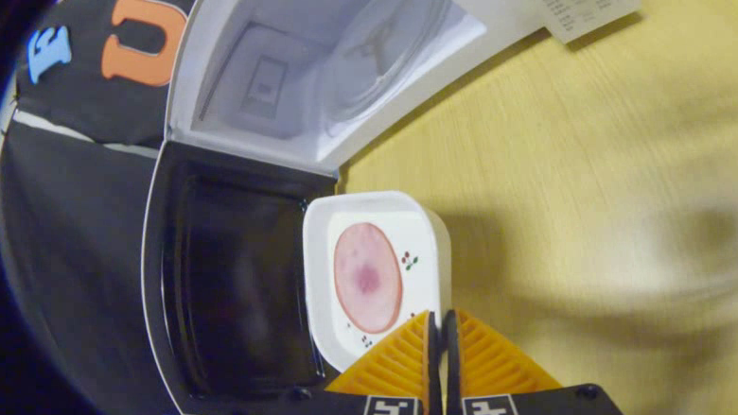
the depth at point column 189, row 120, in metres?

0.282 m

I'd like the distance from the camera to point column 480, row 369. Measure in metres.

0.090 m

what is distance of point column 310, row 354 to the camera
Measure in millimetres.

308 mm

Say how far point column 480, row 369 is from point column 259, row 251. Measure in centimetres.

29.0 cm

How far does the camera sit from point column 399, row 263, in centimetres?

18.6 cm

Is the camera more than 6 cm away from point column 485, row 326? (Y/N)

Y

